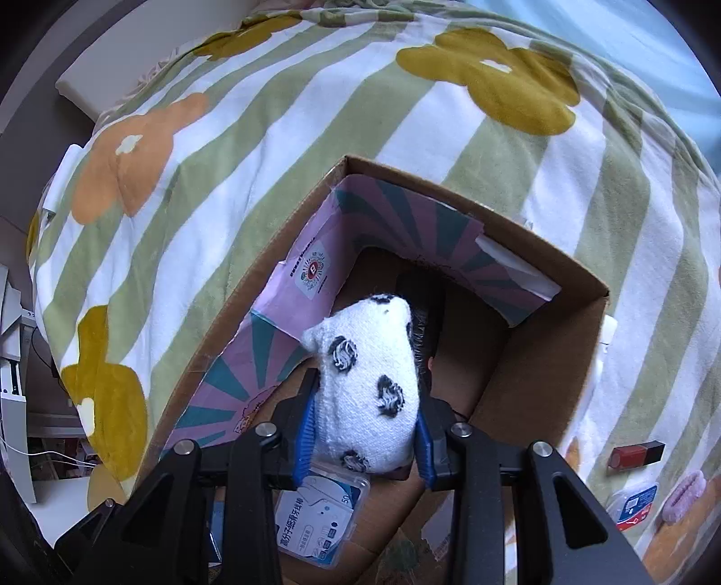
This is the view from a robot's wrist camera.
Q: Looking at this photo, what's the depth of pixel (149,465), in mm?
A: Roughly 106 millimeters
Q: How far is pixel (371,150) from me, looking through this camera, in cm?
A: Roughly 23.4 centimeters
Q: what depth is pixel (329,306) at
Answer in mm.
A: Roughly 207 millimeters
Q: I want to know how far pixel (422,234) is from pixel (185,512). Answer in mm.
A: Roughly 176 millimeters
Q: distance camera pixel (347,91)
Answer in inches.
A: Roughly 9.6 inches
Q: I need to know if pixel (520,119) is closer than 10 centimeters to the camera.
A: No
